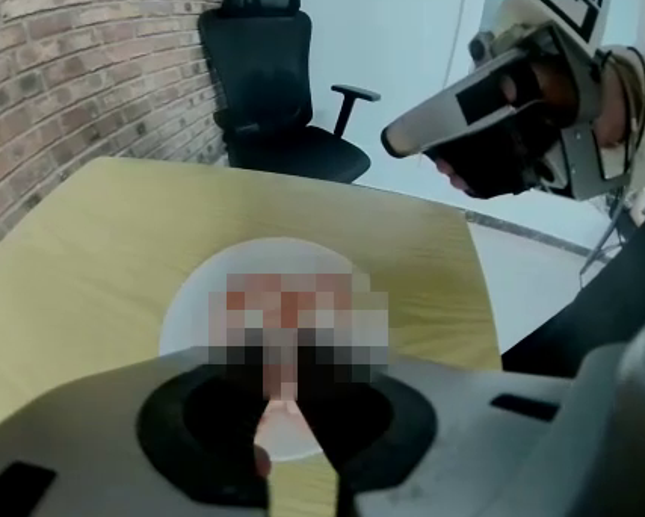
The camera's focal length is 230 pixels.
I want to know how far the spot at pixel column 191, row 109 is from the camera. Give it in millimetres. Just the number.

669

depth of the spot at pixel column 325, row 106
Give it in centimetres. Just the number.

109.0

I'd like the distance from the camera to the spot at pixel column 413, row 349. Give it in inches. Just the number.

6.3

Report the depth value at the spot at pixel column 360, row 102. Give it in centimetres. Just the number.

105.9

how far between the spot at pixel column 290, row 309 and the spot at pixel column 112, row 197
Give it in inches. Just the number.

11.0

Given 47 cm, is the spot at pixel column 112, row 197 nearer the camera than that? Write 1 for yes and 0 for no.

1

